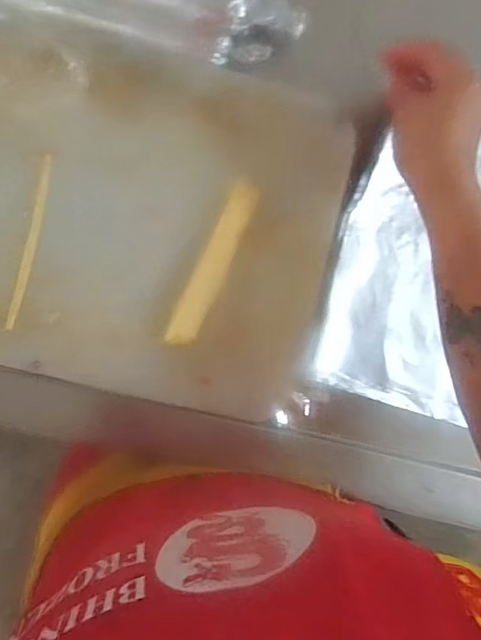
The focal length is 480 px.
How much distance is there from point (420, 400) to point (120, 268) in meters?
0.311

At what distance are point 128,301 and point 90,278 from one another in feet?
0.135

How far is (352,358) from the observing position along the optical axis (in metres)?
0.461

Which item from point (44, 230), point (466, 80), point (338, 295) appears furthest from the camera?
point (338, 295)

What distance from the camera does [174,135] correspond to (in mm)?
427

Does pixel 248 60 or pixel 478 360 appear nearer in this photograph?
pixel 478 360

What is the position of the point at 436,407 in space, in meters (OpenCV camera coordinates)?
(0.182, 0.083, 0.488)

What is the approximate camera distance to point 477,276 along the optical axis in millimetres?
360

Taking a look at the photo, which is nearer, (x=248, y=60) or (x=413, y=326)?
(x=248, y=60)

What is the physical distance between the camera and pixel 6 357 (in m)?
0.383

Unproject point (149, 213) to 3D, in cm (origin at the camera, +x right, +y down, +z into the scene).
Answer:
(-8.7, -10.0, 43.6)

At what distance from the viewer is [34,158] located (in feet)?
1.228

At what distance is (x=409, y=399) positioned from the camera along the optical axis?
484mm

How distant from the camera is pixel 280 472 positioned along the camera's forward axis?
46.5 centimetres

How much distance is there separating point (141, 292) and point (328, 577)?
0.953ft

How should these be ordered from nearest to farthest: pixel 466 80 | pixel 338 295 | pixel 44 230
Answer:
pixel 466 80, pixel 44 230, pixel 338 295

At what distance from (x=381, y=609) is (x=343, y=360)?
267mm

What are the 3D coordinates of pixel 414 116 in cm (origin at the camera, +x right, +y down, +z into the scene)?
(12.5, -15.1, 37.2)

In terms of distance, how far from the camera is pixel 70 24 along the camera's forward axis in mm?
367

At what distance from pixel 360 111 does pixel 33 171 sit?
0.930 feet

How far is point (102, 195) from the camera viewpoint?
0.413 meters

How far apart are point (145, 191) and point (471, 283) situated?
27.5 centimetres

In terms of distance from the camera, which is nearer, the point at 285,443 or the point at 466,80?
the point at 466,80
